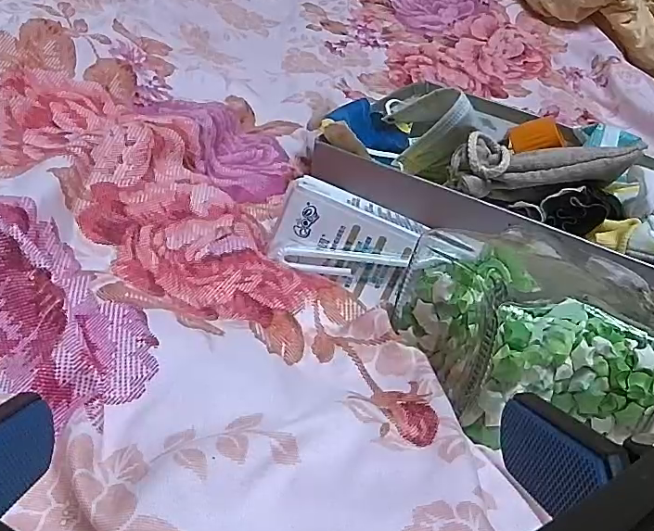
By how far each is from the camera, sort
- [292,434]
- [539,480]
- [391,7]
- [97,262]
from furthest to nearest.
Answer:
[391,7] → [97,262] → [292,434] → [539,480]

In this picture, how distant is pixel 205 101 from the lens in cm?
53.6

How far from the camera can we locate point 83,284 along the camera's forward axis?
0.947 feet

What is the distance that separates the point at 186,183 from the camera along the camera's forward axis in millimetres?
392

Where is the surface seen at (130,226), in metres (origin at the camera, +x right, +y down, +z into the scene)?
(-0.100, -0.019, 0.343)

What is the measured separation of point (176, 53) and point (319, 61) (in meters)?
0.19

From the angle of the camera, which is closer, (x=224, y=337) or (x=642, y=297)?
(x=224, y=337)

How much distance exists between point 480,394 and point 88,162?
0.752 ft

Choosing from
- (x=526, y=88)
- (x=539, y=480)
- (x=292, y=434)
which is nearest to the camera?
(x=539, y=480)

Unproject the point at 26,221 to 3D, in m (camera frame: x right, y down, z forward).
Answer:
(-0.128, -0.018, 0.277)

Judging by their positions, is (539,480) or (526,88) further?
(526,88)

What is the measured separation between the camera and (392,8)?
85.6cm

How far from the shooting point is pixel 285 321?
321mm

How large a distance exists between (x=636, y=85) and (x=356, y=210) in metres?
0.58

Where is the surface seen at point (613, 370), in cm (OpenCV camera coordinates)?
(13.2, 4.9, 29.8)

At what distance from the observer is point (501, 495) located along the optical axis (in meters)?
0.26

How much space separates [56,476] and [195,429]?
0.05 metres

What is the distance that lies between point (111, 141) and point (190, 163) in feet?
0.23

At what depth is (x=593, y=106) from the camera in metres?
0.80

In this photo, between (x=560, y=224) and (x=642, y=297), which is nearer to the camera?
(x=642, y=297)

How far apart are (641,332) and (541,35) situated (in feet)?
2.16

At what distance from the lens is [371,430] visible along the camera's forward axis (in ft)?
0.84

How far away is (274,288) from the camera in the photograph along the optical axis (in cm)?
33.3
